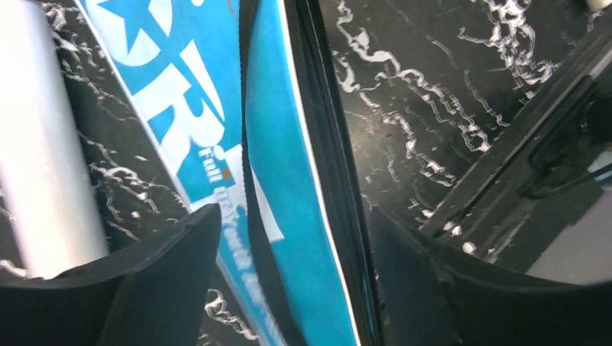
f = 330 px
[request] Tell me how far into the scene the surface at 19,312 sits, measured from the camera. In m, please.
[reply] 0.047 meters or so.
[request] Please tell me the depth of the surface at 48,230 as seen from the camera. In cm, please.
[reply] Estimated at 27.4 centimeters.
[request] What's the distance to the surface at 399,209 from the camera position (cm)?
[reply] Around 39.2 centimeters.
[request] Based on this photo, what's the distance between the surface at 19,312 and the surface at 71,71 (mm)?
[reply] 349 millimeters
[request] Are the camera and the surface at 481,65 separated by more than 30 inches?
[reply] no
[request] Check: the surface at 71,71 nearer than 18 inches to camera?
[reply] yes
